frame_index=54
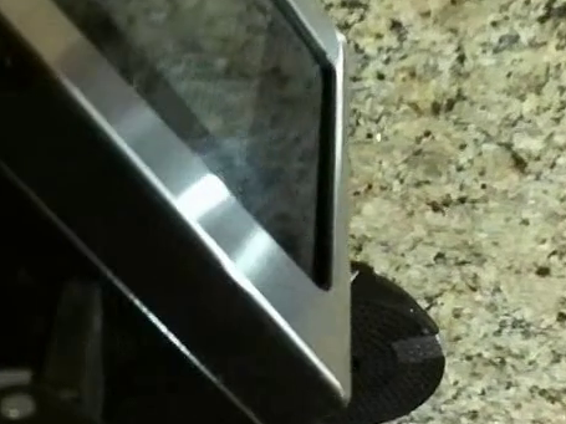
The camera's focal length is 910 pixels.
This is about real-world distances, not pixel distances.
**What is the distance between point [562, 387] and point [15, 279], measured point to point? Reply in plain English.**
The distance of point [562, 387] from point [15, 279] is about 50.3 cm.

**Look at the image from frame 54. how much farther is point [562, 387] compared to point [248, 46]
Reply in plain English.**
Behind point [248, 46], at a greater camera distance, sits point [562, 387], by 29.9 cm.

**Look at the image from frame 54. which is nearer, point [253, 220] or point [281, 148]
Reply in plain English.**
Of point [253, 220] and point [281, 148], nearest the camera position is point [253, 220].

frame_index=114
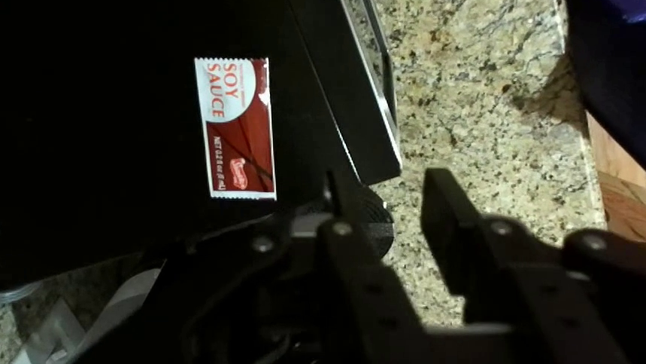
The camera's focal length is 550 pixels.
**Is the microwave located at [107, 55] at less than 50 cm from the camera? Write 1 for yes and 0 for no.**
1

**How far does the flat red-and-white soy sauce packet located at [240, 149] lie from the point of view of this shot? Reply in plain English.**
From the viewpoint of this photo, the flat red-and-white soy sauce packet located at [240, 149] is 34.4 cm away.

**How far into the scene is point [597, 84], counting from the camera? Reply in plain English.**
The picture puts point [597, 84] at a depth of 62.8 cm.

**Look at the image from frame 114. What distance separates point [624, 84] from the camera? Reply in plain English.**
The depth of point [624, 84] is 59.9 cm.

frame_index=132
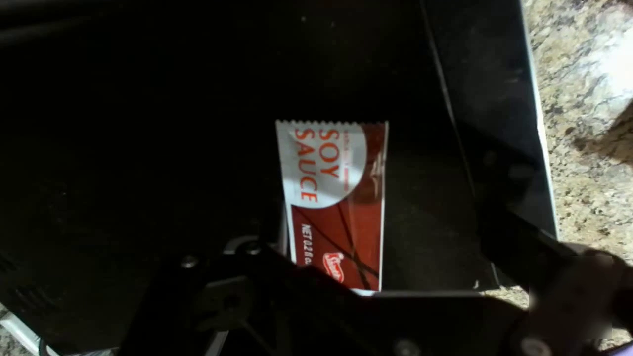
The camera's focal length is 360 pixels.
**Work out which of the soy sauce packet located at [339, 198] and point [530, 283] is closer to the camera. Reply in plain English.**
Of the two, the soy sauce packet located at [339, 198] and point [530, 283], the one nearest the camera is point [530, 283].

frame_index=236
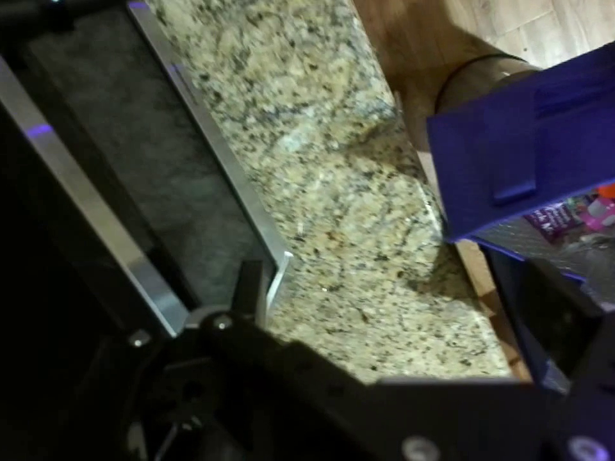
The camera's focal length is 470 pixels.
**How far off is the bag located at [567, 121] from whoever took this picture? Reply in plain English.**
The bag located at [567, 121] lies at roughly 50.4 cm from the camera.

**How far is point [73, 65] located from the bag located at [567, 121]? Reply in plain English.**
As the crow flies, point [73, 65] to the bag located at [567, 121] is 51.0 cm.

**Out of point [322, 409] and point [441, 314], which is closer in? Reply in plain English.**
Looking at point [322, 409] and point [441, 314], what sits nearer the lens is point [322, 409].

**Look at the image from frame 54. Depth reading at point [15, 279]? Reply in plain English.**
The z-distance from the camera to point [15, 279] is 24.6 cm.

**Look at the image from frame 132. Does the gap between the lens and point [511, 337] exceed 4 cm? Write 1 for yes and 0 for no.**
1

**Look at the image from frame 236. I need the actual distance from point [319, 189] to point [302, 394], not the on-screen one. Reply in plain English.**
A straight line from point [319, 189] to point [302, 394] would be 49.0 cm long.

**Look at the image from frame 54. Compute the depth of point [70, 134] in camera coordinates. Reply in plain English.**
The z-distance from the camera to point [70, 134] is 22.0 cm.

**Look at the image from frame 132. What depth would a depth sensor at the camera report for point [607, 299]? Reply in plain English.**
The distance from the camera to point [607, 299] is 11.0 cm.

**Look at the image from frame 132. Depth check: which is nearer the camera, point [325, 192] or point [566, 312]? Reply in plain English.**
Out of point [325, 192] and point [566, 312], closest to the camera is point [566, 312].

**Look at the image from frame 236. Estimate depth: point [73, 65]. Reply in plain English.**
Point [73, 65] lies at roughly 46.0 cm from the camera.

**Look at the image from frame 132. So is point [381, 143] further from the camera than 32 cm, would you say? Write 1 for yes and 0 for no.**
0

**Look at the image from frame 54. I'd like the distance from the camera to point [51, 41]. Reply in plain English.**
The z-distance from the camera to point [51, 41] is 21.6 cm.

